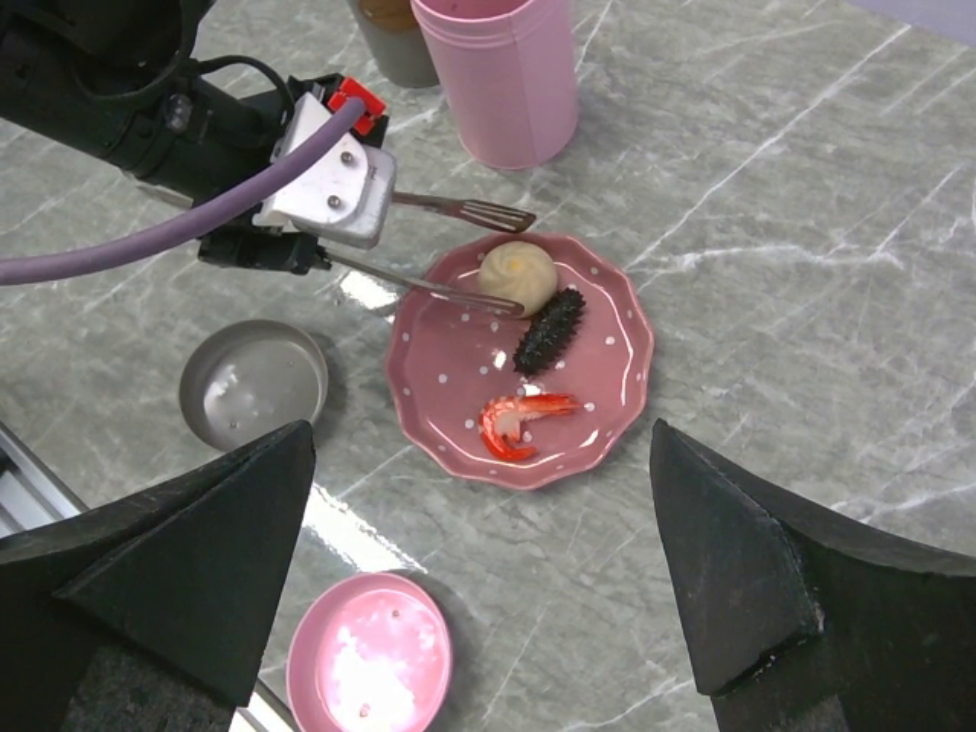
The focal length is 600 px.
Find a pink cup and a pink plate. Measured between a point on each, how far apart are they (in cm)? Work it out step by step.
Pink cup: at (499, 52), depth ≈ 38.4 cm
Pink plate: at (371, 647), depth ≈ 41.2 cm
Offset across the image ≈ 40.6 cm
Depth offset = 41.2 − 38.4 = 2.8 cm
Distance = √(offset across the image² + depth offset²) = √(40.6² + 2.8²) = 40.7 cm
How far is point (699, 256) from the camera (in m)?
0.458
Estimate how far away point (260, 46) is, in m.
0.593
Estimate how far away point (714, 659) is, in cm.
10.3
